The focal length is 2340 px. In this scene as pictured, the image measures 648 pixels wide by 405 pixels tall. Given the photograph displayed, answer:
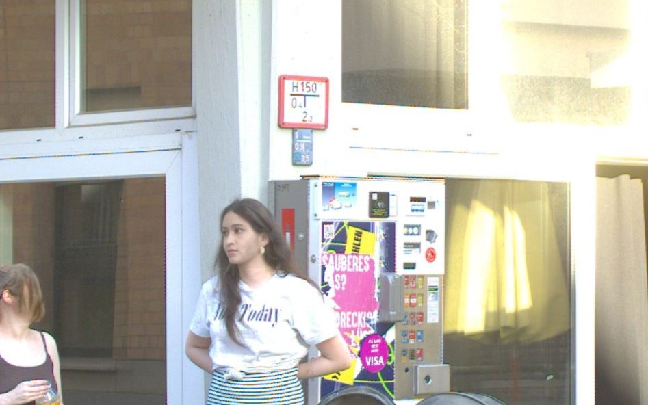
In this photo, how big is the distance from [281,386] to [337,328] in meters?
0.29

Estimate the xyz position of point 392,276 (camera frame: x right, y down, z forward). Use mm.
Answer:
(260, 280, 8885)

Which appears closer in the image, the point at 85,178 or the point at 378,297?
the point at 378,297

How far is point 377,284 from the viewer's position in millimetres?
8844

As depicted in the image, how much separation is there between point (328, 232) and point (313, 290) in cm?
38

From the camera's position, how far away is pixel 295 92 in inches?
354

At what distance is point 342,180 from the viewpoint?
9.13m

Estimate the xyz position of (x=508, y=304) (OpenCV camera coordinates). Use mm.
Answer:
(1087, 595, 13755)

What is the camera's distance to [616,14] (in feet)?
92.6

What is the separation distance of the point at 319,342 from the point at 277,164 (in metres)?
0.90

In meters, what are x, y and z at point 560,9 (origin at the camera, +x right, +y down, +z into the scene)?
(2.76, -2.25, 27.44)

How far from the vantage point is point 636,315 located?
34.7 ft

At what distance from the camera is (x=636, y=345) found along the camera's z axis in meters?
10.7

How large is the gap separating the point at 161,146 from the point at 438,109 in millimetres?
1157

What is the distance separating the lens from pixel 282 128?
29.4 feet

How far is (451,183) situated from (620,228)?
4.28 feet

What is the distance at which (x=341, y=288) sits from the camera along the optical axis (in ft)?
28.5

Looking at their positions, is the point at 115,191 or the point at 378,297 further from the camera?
the point at 115,191

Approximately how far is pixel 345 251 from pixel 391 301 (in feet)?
0.98

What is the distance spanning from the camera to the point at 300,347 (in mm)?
8369
